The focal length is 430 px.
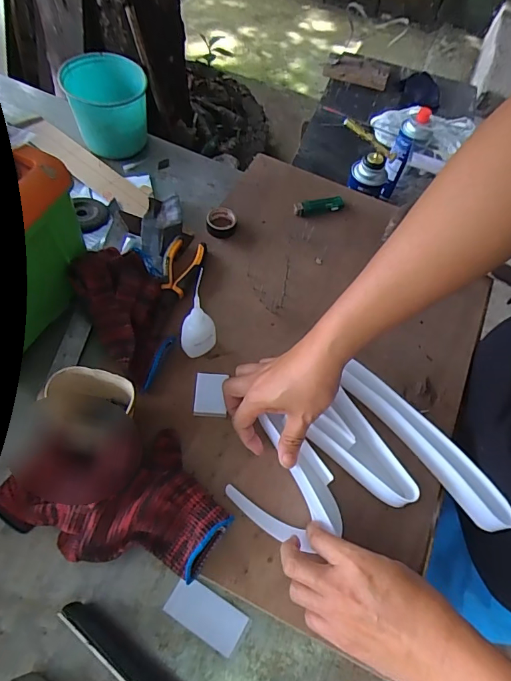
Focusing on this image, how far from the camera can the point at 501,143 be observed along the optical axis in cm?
29.4

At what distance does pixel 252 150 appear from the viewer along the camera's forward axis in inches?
66.43

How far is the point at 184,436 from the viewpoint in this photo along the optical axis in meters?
0.49

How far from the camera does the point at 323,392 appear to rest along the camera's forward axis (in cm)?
40.3

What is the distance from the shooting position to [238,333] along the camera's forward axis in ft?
1.85

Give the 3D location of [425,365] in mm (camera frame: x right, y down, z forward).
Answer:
(224, 33, 566)

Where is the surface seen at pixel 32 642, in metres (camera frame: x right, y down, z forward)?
(-0.209, 0.282, 0.402)

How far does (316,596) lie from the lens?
0.37m

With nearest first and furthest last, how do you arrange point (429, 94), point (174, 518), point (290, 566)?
point (290, 566) → point (174, 518) → point (429, 94)

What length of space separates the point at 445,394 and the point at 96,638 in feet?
1.50

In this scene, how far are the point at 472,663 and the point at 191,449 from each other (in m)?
0.31

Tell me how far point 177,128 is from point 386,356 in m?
1.35

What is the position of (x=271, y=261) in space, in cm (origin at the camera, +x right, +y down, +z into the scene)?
(2.2, -11.4, 61.7)

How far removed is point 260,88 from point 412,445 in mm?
1971

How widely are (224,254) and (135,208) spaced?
0.17m

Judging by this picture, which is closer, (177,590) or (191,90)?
(177,590)

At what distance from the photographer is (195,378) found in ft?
1.72

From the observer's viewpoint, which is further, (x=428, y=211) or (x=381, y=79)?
(x=381, y=79)

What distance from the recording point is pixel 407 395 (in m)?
0.54

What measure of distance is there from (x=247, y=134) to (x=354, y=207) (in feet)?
4.01

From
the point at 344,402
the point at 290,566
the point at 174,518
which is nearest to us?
the point at 290,566

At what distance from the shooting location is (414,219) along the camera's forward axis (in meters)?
0.35

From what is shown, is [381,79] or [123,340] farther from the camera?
[381,79]
